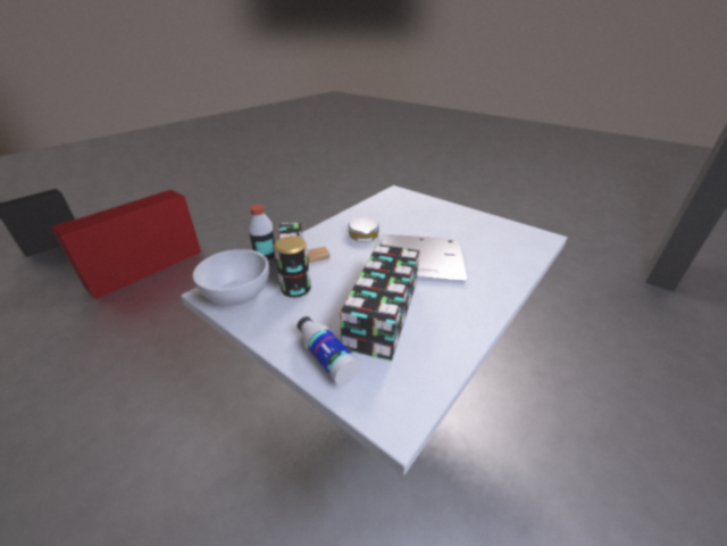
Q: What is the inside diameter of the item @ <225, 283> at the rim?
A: Around 5.5 in.
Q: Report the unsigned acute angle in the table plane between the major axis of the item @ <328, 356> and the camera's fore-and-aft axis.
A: Around 37 degrees.
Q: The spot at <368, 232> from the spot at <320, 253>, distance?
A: Around 5.7 in.
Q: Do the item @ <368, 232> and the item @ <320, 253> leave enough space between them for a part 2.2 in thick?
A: Yep.
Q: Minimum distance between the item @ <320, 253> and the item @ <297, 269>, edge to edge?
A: Around 2.9 in.
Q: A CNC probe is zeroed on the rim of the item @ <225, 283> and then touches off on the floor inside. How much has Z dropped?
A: Around 2.4 in.
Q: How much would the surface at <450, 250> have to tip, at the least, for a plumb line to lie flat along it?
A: Around 89 degrees.
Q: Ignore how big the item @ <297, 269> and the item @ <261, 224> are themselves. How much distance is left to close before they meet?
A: Around 3.6 in.
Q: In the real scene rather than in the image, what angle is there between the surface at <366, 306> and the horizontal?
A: Around 0 degrees.
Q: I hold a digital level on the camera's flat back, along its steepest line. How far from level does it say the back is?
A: Around 55 degrees.
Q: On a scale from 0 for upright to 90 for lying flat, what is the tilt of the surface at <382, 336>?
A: Around 0 degrees.
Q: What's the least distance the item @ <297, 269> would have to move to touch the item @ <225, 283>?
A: Around 0.8 in.
